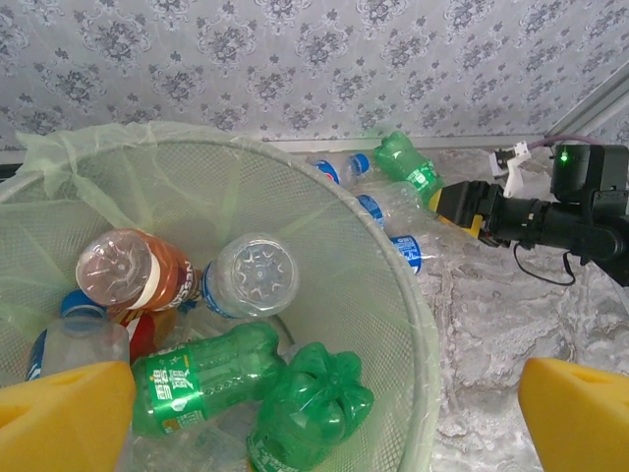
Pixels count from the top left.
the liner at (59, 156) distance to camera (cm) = 21.1
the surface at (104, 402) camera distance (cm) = 8.2
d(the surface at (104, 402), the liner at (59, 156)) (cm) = 18.0
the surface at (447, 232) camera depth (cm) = 60.8
